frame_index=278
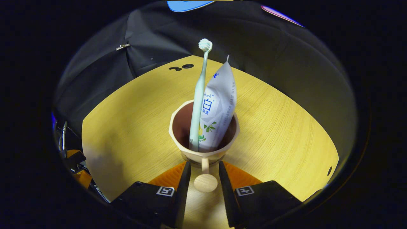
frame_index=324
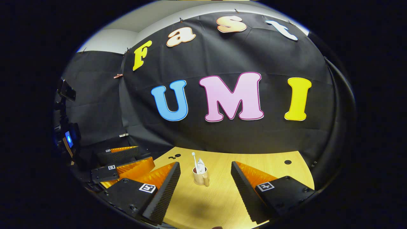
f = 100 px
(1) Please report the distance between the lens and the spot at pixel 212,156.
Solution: 0.712 meters
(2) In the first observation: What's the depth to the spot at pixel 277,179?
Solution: 0.124 meters
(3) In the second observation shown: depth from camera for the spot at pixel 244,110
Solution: 0.546 meters
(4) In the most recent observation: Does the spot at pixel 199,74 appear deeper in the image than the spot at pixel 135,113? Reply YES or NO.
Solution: NO
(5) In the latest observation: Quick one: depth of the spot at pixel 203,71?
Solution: 0.549 meters
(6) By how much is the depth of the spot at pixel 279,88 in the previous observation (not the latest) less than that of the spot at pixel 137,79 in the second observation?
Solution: 0.451 meters
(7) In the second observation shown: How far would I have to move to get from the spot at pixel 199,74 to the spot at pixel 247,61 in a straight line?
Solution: 0.293 meters
